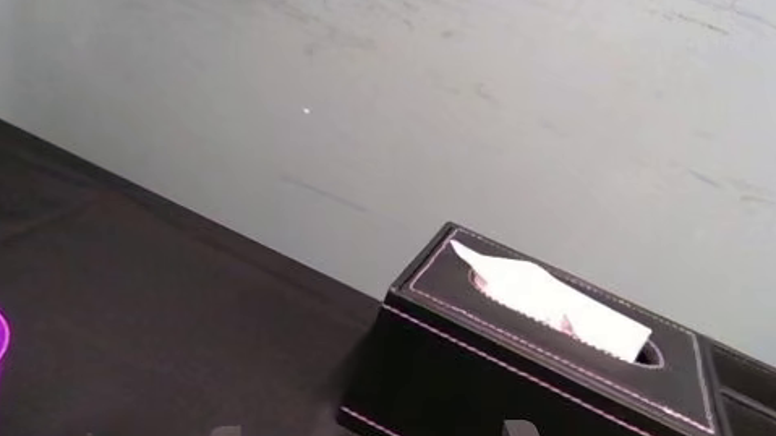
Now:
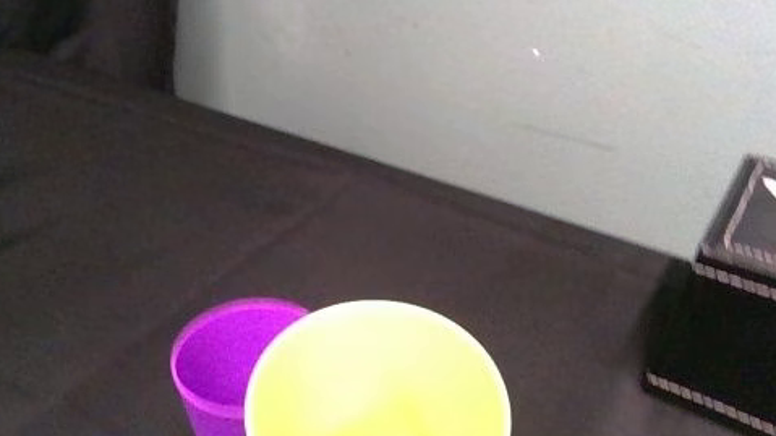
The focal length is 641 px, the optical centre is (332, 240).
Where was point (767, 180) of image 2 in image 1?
[455, 243]
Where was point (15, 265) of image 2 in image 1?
out of view
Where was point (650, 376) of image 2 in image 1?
[343, 409]
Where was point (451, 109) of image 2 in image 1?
[224, 150]
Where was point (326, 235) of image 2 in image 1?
[57, 246]
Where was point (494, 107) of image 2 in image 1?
[264, 155]
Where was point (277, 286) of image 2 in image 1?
out of view
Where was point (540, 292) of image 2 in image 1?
[263, 325]
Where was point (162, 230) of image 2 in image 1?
out of view
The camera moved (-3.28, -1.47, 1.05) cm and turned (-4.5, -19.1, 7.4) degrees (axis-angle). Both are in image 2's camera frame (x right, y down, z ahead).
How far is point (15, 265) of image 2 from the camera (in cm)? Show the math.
In image 1: out of view, so can't triangulate
Depth by eye ≈ 44.1 cm
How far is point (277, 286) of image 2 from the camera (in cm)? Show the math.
In image 1: out of view, so can't triangulate
Depth by eye ≈ 42.3 cm
